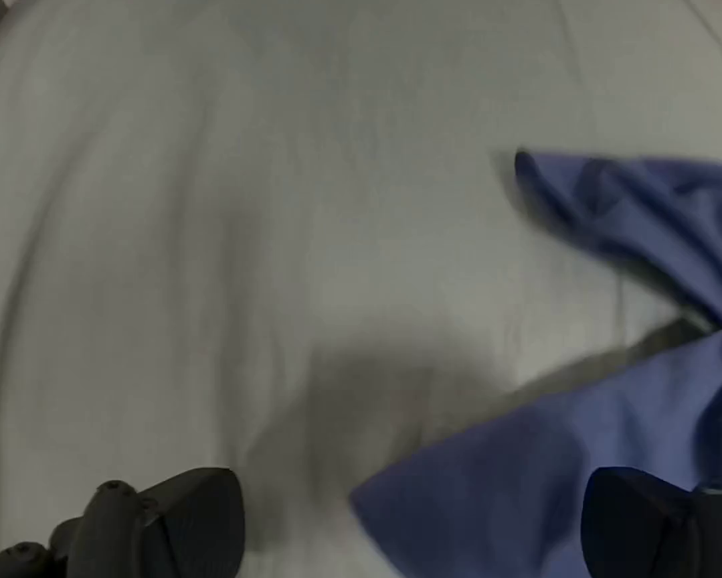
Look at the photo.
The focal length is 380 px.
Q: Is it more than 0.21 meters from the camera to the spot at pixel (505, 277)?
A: no
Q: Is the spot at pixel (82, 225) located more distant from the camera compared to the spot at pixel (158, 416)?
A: yes
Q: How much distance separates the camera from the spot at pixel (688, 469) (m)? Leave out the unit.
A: 0.092
